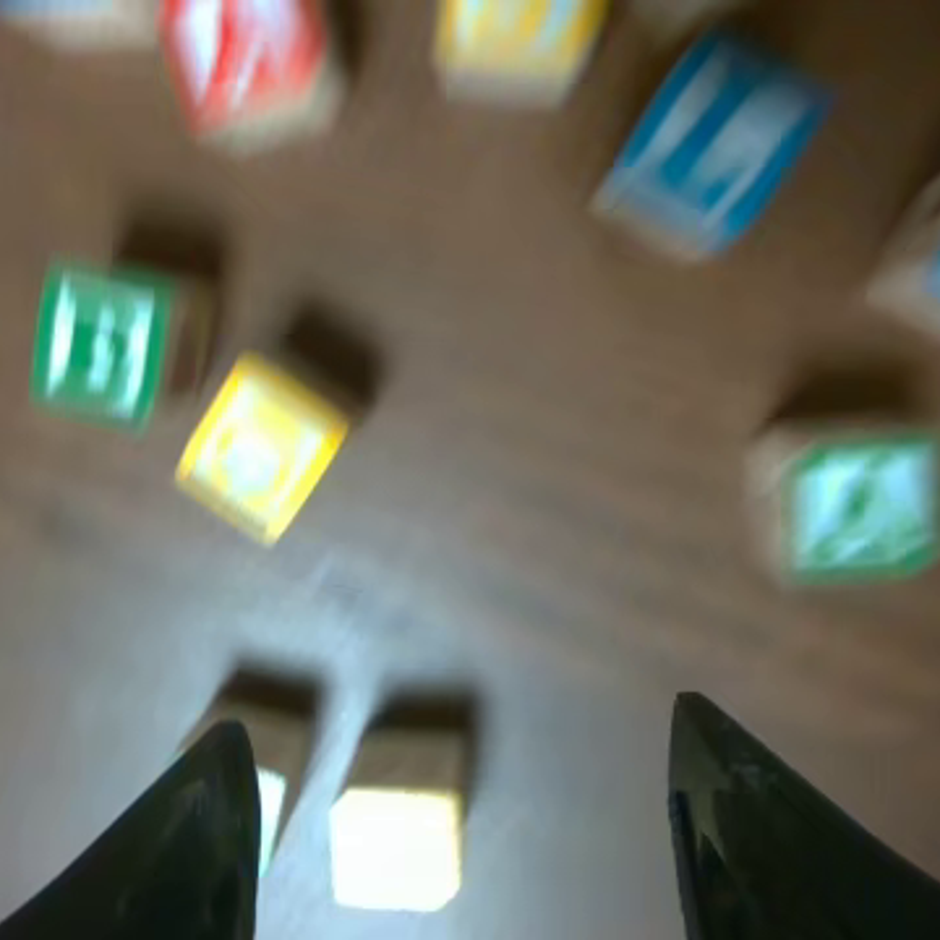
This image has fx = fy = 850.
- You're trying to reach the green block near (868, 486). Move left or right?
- right
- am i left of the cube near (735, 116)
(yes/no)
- yes
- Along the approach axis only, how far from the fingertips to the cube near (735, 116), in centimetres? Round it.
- 11 cm
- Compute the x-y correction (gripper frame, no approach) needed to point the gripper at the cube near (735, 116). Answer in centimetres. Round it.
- right 6 cm, then up 6 cm
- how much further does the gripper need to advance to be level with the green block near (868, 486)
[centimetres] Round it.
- 9 cm
